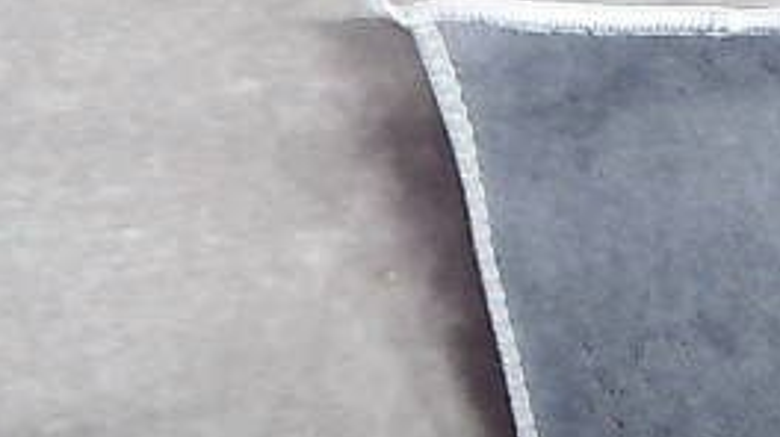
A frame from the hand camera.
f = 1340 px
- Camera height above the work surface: 0.24m
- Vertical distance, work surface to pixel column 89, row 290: 0.00m
